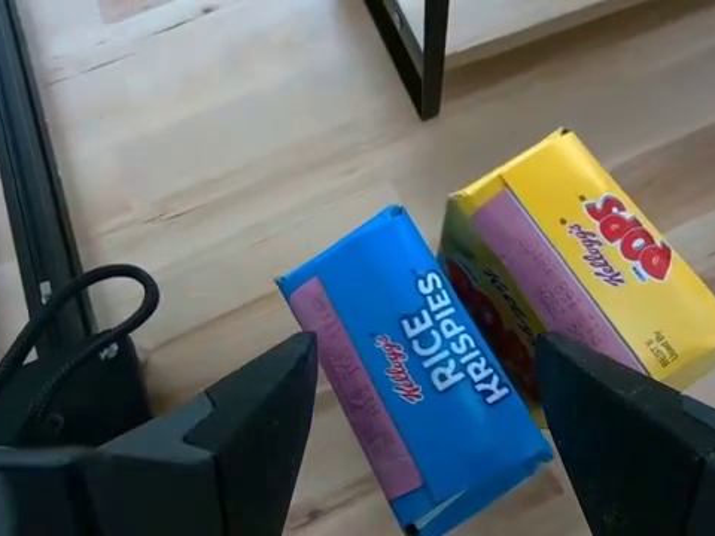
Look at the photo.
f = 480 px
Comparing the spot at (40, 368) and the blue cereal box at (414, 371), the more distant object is the spot at (40, 368).
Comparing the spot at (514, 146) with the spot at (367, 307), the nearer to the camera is the spot at (367, 307).
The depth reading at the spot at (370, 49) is 12 inches.
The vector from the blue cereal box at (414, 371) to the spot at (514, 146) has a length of 7 inches.
